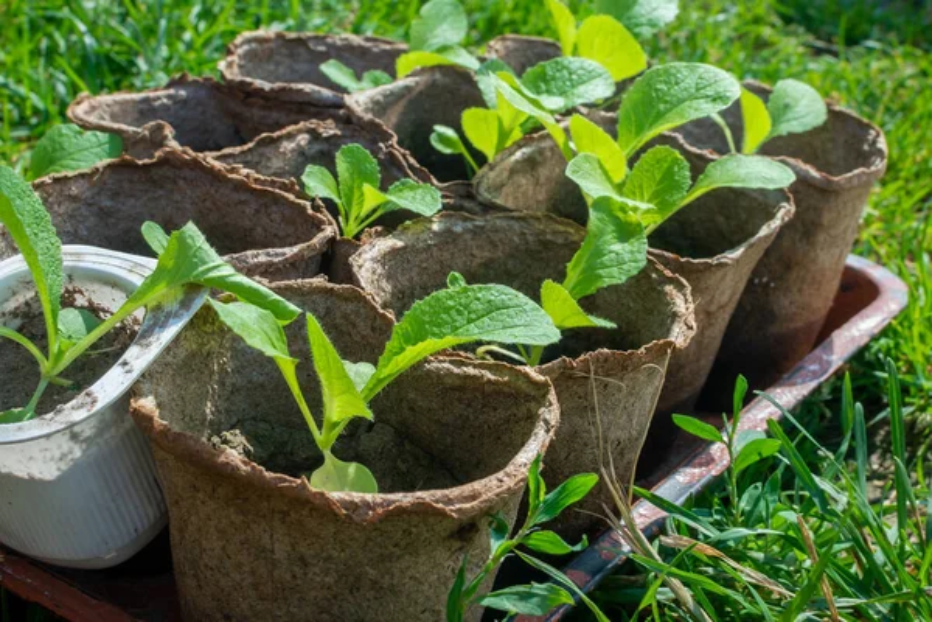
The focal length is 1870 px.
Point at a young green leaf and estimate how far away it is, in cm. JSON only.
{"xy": [460, 327], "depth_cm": 39.5}
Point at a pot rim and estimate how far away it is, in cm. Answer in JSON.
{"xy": [379, 501], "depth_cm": 36.5}
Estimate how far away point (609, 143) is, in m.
0.483
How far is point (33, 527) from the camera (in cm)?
40.8
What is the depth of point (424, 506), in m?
0.365
